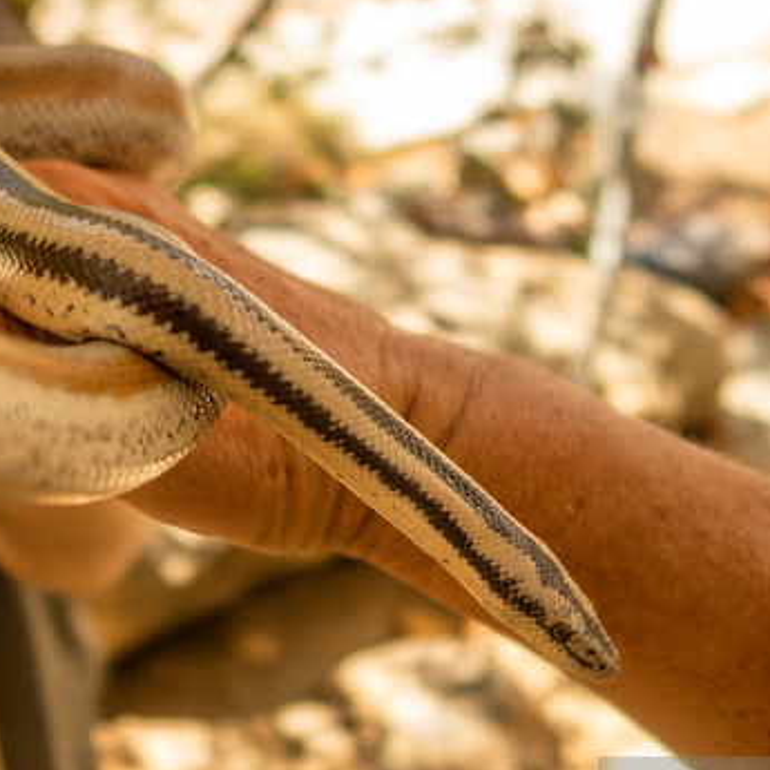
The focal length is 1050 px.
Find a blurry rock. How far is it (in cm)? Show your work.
Pixel: (507, 302)
Endpoints: (253, 222), (722, 373)
Size in the image = √((722 - 253)² + (373 - 222)²) = 493 px
Actual size ≈ 45.0 cm
Depth = focal length · actual size / size in the image = 1050 · 45.0 / 493 = 95.8 cm
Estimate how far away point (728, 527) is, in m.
0.333
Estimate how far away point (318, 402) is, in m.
0.275
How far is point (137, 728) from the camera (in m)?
0.783
